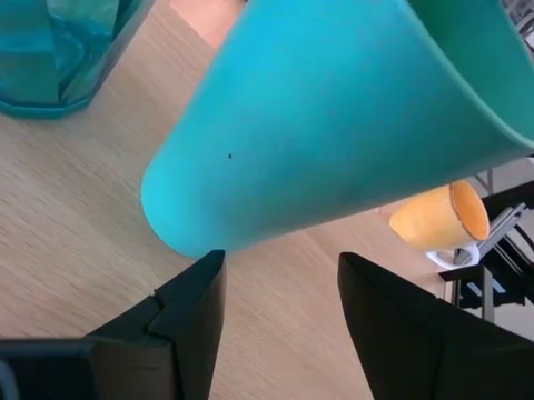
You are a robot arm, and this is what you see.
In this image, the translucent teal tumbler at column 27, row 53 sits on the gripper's left.
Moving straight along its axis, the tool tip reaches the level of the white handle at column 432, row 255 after 16cm.
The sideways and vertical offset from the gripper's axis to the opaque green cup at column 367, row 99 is 1cm right and 5cm up.
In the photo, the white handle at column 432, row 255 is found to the right of the gripper.
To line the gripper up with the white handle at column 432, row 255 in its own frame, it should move 13cm right and 8cm down.
